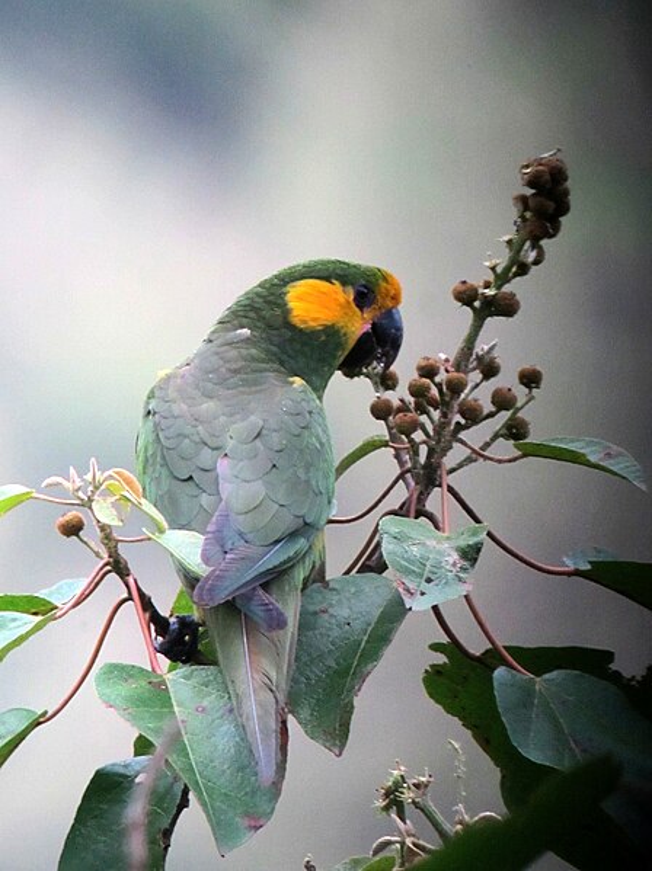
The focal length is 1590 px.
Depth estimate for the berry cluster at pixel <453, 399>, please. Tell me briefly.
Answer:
The estimated depth of the berry cluster at pixel <453, 399> from the camera is 41.9 in.
